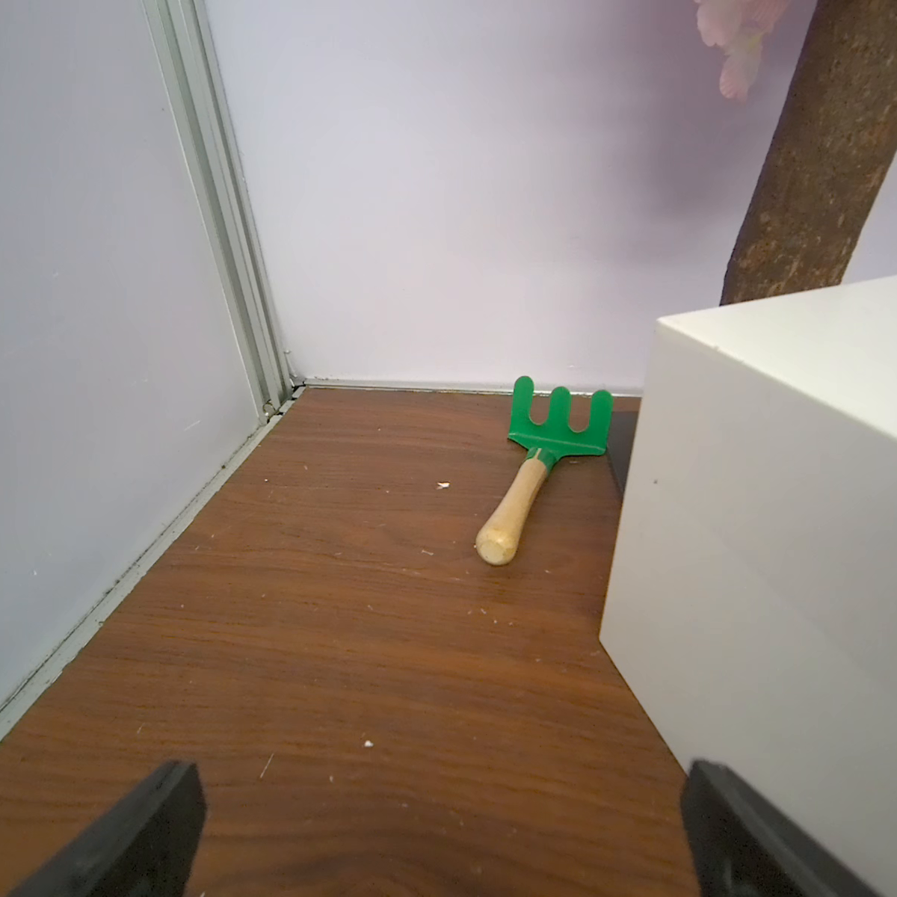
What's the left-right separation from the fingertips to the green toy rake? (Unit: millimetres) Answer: right 88
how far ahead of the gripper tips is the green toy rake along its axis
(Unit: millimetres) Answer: 284
